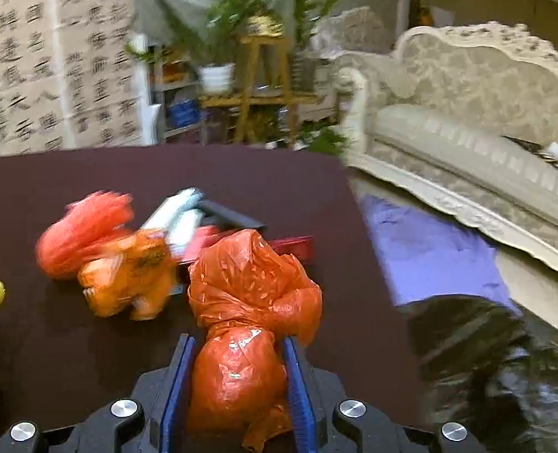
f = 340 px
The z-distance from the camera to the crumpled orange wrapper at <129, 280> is 18 centimeters.
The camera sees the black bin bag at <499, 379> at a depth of 32 centimeters.
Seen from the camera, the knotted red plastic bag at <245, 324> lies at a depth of 11 centimeters.
